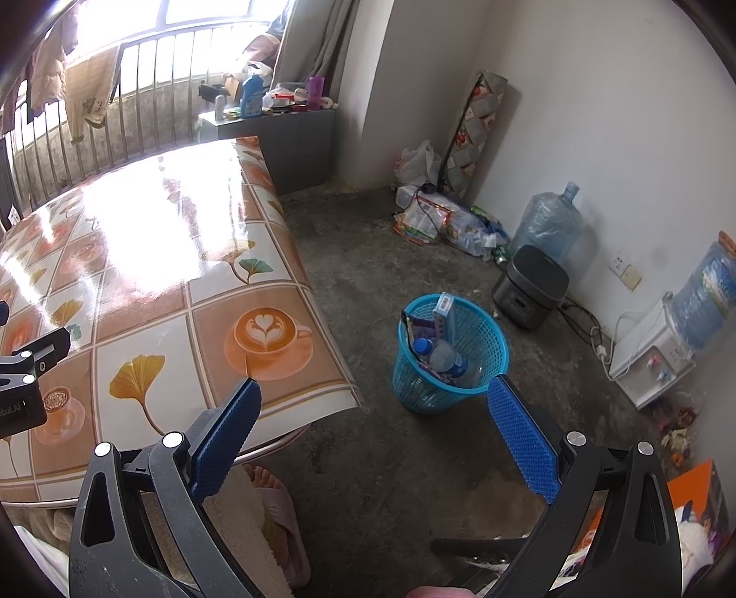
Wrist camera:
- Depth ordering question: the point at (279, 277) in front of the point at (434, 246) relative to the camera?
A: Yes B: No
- A
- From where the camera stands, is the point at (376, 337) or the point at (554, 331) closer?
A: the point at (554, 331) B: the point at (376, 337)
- B
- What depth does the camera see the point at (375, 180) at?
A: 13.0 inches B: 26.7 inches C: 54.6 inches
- C
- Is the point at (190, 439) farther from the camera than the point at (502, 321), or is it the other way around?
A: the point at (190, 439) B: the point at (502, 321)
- B
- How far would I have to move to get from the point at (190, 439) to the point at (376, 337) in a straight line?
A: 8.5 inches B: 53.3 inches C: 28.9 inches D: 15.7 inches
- C
